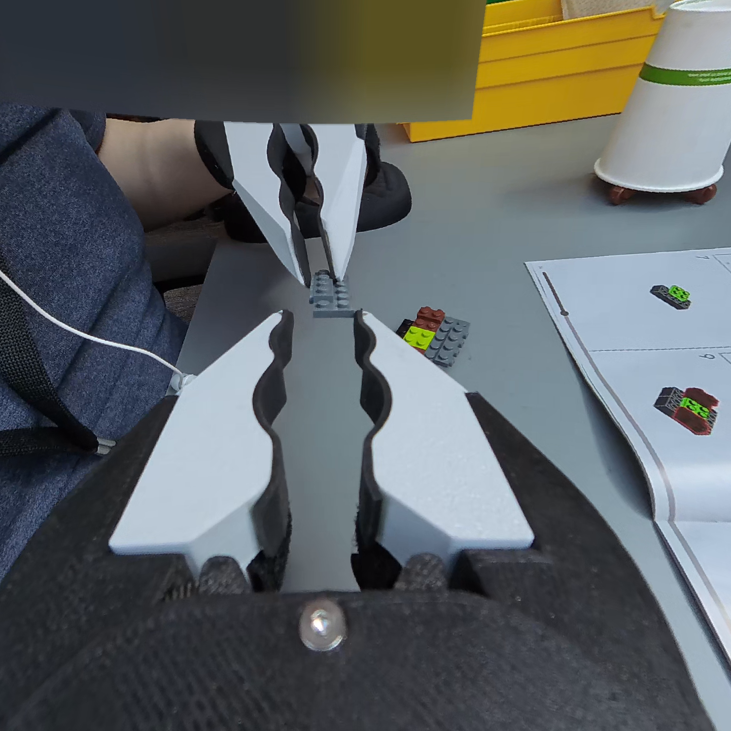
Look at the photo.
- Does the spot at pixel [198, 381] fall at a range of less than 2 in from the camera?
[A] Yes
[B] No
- B
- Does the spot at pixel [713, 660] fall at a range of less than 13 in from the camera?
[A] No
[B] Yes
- B
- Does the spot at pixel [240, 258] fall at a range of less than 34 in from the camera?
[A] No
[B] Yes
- B
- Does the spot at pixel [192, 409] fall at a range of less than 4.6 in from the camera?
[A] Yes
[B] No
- A
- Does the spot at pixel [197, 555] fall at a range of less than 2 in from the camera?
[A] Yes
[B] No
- B
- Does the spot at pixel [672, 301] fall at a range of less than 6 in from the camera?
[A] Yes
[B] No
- B
